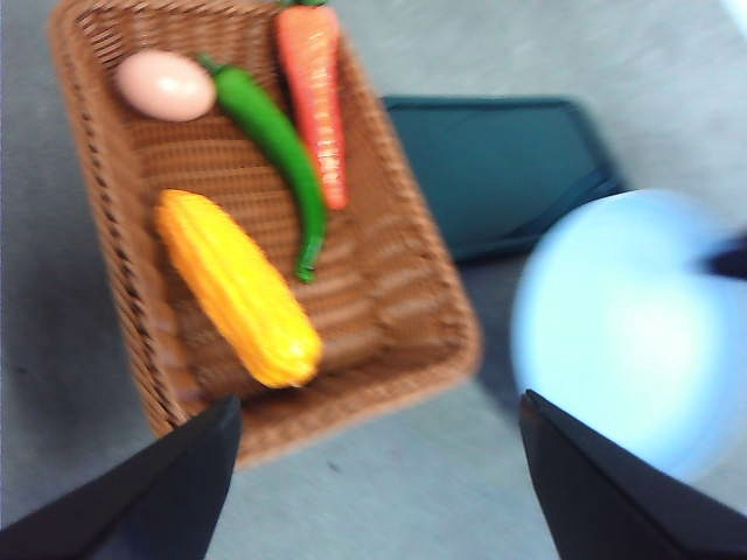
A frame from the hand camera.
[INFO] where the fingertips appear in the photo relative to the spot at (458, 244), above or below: below
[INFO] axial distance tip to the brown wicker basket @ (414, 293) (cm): 22.9
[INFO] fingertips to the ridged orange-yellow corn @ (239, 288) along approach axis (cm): 16.9
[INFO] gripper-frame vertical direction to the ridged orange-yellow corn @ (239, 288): down
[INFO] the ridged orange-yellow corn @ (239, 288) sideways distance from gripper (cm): left by 8.0
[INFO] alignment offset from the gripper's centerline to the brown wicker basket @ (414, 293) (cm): right by 2.1 / down by 6.3
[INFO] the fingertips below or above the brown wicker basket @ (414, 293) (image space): below
